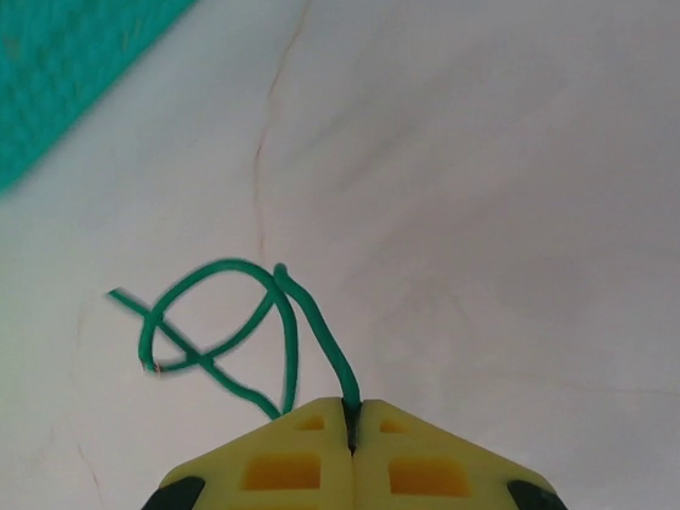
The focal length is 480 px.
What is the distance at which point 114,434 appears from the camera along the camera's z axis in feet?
0.723

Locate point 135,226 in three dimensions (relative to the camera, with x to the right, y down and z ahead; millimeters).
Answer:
(-95, -13, 224)

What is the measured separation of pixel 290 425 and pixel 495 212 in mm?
113

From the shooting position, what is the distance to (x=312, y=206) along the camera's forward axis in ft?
0.624

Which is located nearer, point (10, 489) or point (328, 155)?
point (328, 155)

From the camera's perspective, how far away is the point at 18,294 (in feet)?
0.822

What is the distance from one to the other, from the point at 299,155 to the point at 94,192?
0.111 meters

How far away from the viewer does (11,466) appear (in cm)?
24.4

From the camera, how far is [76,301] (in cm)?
23.5

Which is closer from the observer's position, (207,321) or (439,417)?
(439,417)

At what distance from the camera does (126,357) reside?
221mm

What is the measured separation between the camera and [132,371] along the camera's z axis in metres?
0.219

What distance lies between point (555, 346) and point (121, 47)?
0.691ft

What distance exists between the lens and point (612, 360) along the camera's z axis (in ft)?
0.484

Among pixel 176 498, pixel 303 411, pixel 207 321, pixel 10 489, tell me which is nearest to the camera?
pixel 176 498

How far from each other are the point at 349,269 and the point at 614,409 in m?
0.099

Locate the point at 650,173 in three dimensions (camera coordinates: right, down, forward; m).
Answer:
(0.097, -0.026, 0.147)

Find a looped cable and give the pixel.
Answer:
[235, 264]
